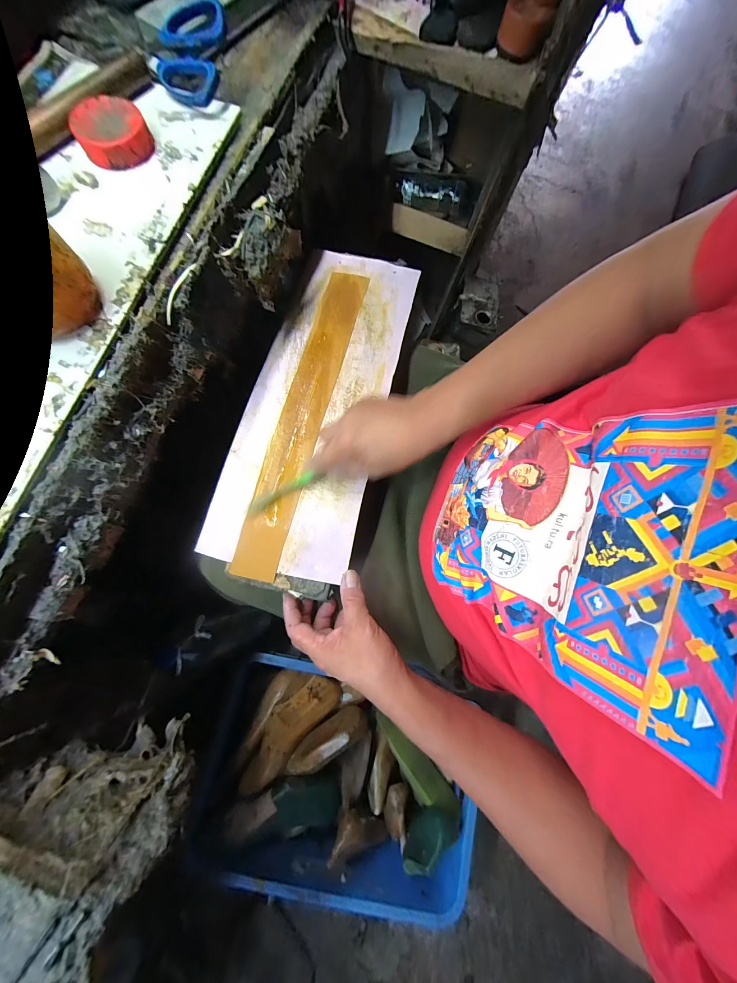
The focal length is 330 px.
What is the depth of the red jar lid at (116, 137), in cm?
32.9
